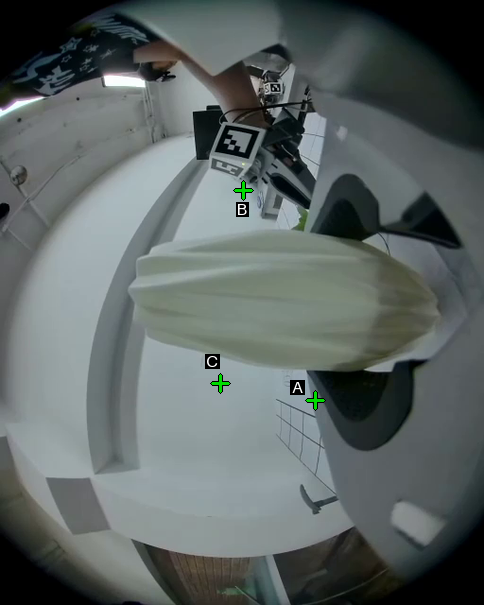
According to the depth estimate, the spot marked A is 0.063 metres from the camera.
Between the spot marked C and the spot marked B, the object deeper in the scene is the spot marked B.
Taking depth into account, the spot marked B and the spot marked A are 1.538 metres apart.
